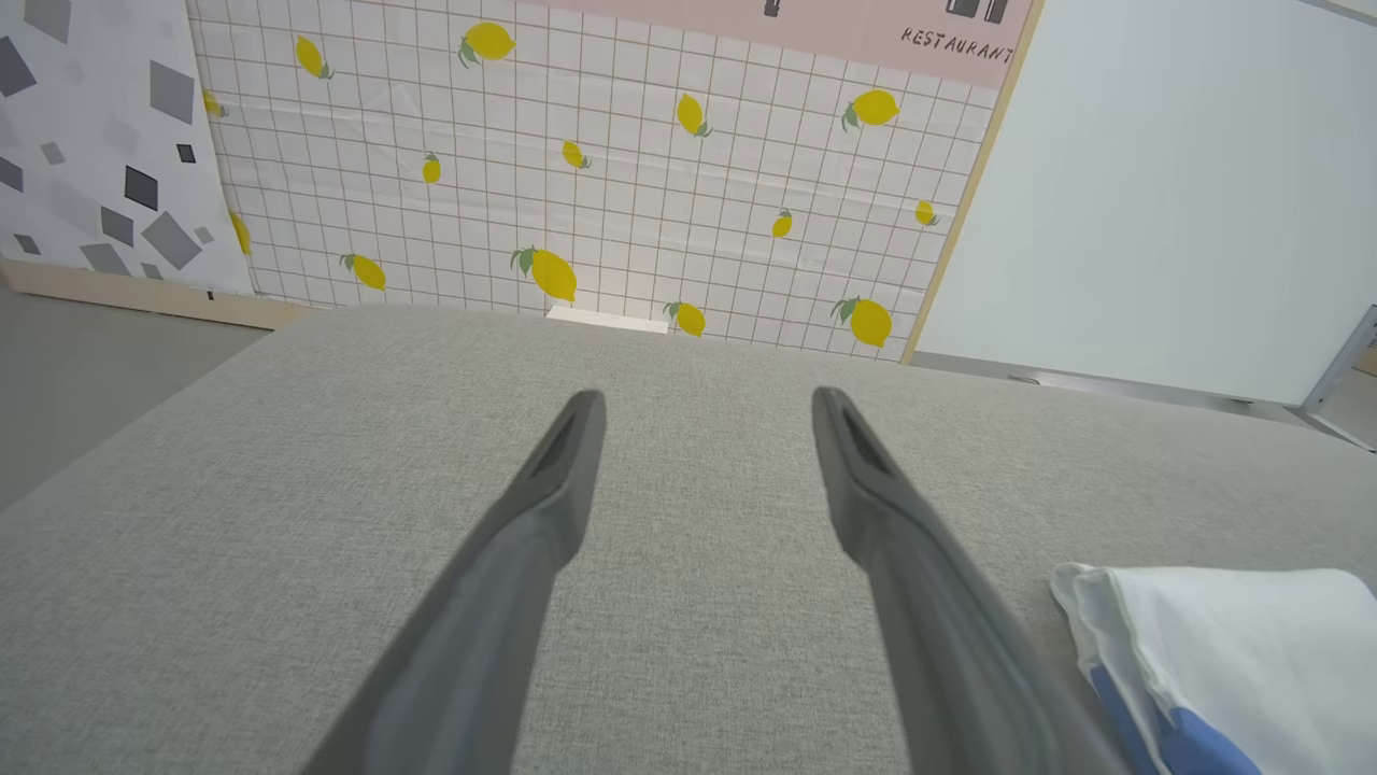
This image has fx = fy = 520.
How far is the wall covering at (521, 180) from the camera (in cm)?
87.4
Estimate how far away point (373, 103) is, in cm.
79.5
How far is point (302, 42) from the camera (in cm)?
75.3
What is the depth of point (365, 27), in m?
0.744
